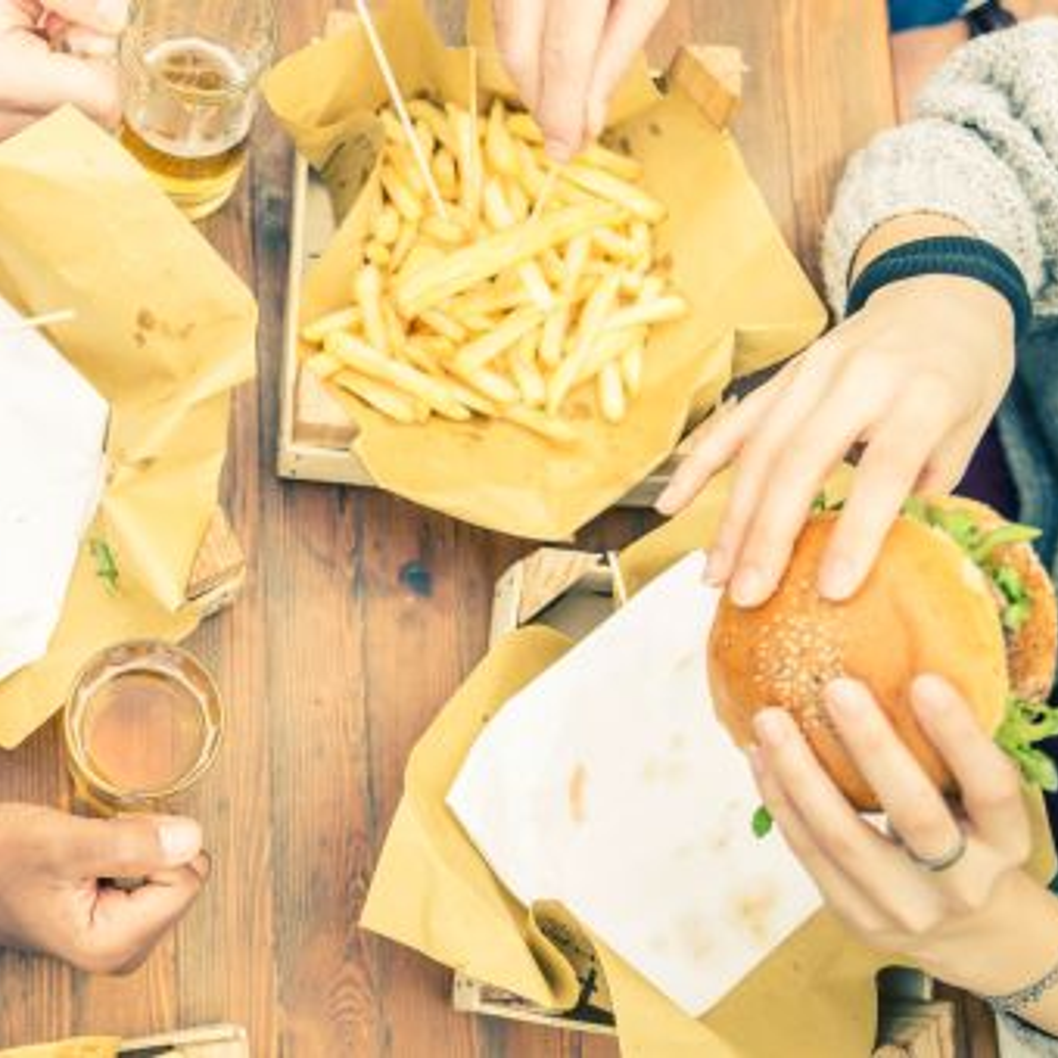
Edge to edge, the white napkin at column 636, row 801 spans 155 millimetres.
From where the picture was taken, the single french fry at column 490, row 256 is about 795 millimetres away.
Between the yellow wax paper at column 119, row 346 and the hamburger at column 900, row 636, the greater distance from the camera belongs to the yellow wax paper.
